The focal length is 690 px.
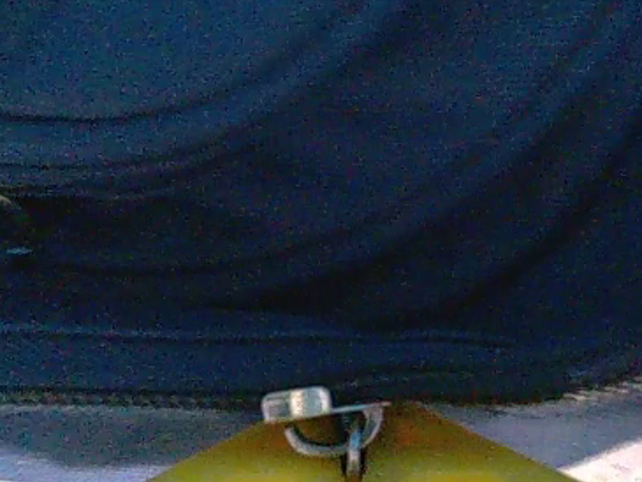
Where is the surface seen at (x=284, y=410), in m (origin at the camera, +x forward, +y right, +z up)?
(0.081, -0.004, -0.019)

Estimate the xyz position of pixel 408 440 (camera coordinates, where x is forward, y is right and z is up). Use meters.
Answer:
(0.082, 0.010, -0.023)

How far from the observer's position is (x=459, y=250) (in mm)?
128

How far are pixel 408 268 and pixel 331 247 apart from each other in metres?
0.015

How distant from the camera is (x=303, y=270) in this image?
0.129 meters

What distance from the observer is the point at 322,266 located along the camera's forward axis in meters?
0.129

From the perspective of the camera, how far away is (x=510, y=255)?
127 mm

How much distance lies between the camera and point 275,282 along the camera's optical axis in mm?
130

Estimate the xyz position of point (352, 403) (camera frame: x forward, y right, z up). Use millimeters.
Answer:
(88, 4, -20)

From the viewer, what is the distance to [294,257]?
129 mm

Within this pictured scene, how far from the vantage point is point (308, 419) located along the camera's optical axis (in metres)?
0.086

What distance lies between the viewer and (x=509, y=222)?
4.98 inches

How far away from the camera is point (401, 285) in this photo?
0.130 metres

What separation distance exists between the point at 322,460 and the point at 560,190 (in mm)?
72
